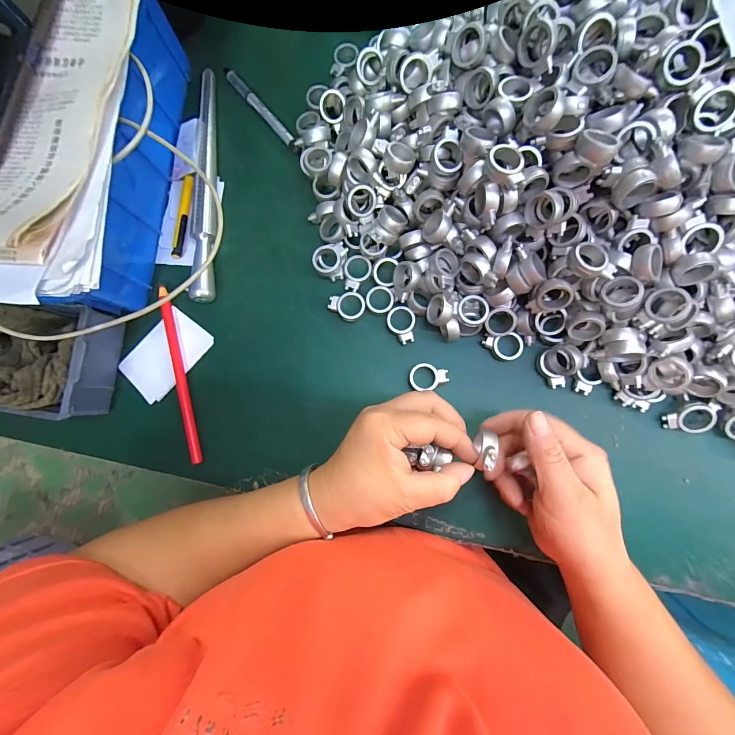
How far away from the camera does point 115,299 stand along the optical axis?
0.30m

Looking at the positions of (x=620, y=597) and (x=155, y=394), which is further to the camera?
(x=155, y=394)

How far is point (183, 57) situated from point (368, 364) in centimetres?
36.0

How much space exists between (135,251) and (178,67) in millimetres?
191

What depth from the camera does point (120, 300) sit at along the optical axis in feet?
1.01

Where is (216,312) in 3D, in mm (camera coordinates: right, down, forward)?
(-148, -53, 338)

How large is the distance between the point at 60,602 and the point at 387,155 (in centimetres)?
35.2

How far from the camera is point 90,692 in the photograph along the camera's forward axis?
0.415 ft

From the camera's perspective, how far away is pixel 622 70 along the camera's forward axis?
0.24m

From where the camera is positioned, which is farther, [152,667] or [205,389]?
[205,389]

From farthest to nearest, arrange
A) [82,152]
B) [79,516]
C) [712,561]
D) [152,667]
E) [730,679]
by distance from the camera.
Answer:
[79,516] > [730,679] > [712,561] > [82,152] > [152,667]

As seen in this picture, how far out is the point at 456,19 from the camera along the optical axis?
276 mm

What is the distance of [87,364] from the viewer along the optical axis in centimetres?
29.0

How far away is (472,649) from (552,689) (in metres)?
0.04

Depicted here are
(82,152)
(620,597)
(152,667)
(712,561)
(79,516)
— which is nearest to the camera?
(152,667)

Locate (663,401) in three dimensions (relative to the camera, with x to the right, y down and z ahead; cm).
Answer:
(25.4, 2.9, 29.8)

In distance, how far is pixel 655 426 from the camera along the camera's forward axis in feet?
0.97

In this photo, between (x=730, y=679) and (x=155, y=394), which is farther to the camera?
(x=730, y=679)

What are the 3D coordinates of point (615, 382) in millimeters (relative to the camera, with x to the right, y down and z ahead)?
(210, 13, 294)

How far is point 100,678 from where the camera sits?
13.2 centimetres

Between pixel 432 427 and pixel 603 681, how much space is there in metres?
0.17

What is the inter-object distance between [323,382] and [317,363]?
19 millimetres

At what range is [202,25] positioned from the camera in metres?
0.35
